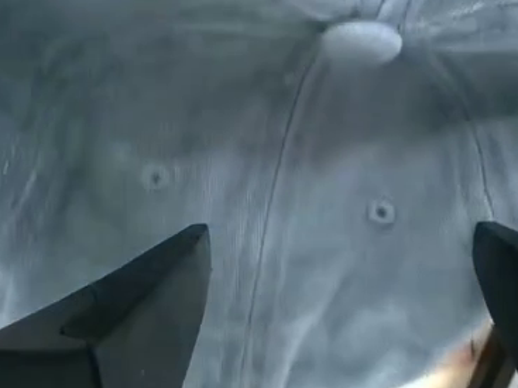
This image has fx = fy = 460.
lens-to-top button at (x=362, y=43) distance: 4 inches.
